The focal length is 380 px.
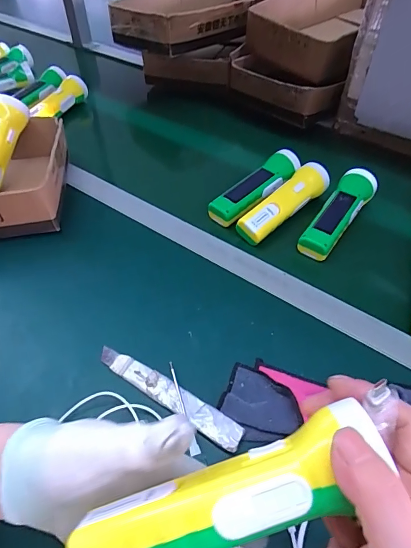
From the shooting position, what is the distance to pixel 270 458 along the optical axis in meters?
0.196

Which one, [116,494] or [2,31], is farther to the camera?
[2,31]

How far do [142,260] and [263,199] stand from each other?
0.203 metres

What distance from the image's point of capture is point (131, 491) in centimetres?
22.1

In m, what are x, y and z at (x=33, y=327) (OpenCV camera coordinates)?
(-0.204, 0.064, 0.454)

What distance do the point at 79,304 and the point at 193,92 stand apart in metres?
0.627

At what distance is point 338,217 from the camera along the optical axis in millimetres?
540

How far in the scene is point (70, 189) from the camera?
0.629m

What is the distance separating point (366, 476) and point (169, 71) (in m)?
0.903

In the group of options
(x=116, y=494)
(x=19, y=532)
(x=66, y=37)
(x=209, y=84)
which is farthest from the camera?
(x=66, y=37)

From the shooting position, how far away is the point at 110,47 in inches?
40.98

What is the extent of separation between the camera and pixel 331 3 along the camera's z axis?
97.6 cm

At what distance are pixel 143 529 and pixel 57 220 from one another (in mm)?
439

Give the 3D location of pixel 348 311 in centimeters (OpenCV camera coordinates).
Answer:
(17.3, 4.5, 46.0)

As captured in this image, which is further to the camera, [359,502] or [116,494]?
[116,494]

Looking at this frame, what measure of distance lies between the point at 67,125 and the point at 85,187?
328mm

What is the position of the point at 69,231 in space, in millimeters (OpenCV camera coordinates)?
(-202, -63, 566)

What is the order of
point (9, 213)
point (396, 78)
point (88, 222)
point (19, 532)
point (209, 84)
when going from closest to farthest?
point (19, 532)
point (9, 213)
point (88, 222)
point (396, 78)
point (209, 84)

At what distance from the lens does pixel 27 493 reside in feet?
0.729

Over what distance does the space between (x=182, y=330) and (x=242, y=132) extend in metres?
0.551

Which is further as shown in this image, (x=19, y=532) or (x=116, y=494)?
(x=19, y=532)

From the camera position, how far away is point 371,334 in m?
0.435

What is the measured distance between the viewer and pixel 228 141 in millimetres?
857
